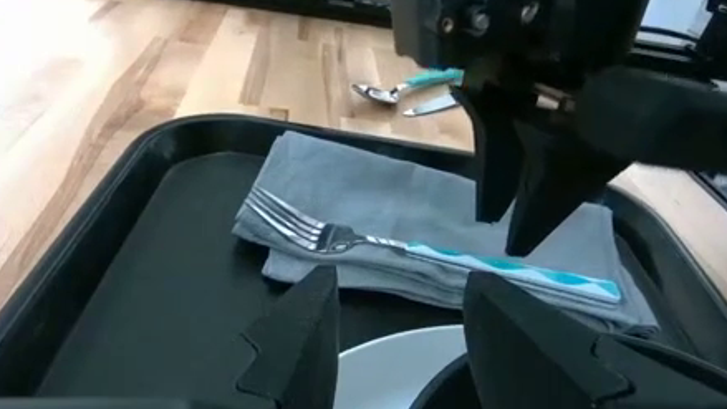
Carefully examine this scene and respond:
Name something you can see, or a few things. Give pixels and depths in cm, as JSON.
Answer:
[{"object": "grey napkin", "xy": [433, 216], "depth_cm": 35.2}]

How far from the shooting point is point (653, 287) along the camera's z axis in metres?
0.342

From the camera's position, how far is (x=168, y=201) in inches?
12.96

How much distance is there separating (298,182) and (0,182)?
17.8 cm

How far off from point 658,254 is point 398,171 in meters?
0.179

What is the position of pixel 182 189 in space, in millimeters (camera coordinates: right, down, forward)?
(-116, -10, 341)

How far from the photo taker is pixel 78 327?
0.245m

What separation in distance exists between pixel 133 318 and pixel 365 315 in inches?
4.51

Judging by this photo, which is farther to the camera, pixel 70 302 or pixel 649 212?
pixel 649 212

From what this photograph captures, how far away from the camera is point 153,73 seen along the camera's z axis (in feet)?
1.534

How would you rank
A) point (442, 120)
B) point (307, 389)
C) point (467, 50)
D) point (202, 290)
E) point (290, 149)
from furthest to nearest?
point (442, 120) > point (290, 149) > point (202, 290) > point (467, 50) > point (307, 389)

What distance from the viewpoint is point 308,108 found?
467 millimetres

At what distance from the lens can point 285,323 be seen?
7.9cm

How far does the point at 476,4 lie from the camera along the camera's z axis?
21.4 centimetres

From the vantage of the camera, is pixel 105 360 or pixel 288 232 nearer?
pixel 105 360

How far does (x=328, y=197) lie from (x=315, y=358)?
266 mm

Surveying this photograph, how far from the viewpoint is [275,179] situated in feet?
1.092

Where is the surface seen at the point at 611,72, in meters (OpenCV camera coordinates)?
(0.092, -0.049, 0.199)
